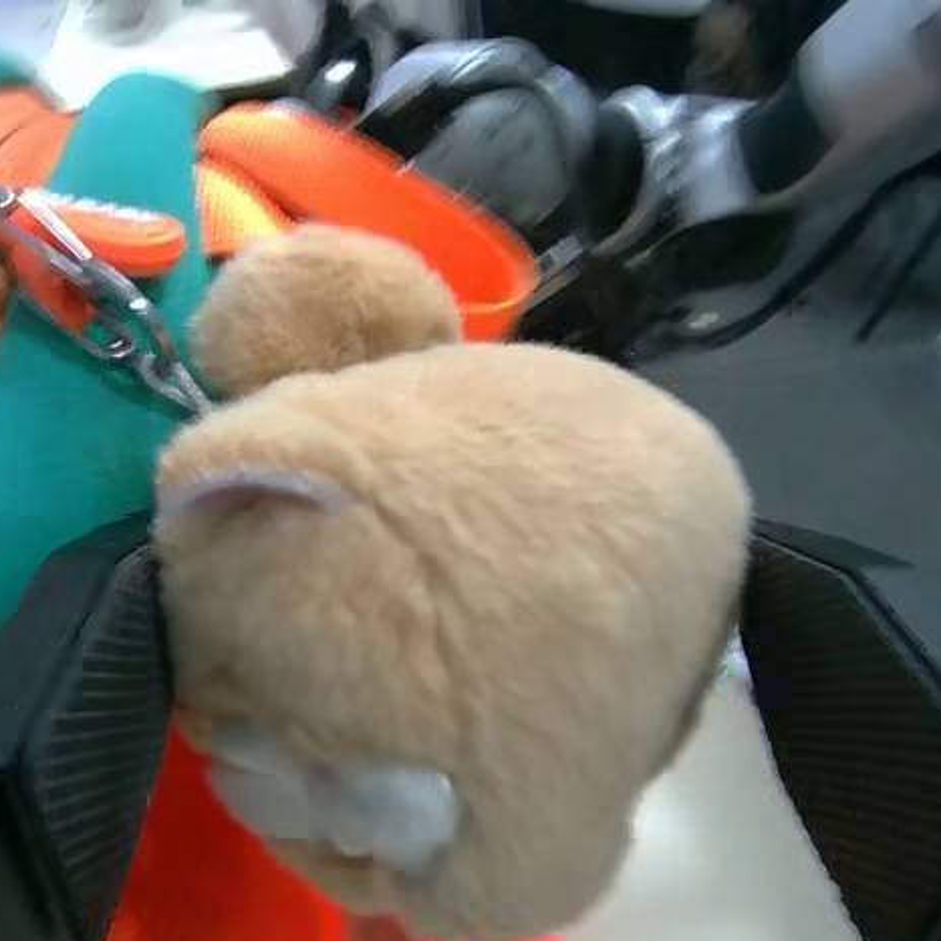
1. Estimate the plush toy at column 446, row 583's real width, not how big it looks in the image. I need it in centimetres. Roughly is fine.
6
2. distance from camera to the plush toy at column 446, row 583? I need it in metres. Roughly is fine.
0.07
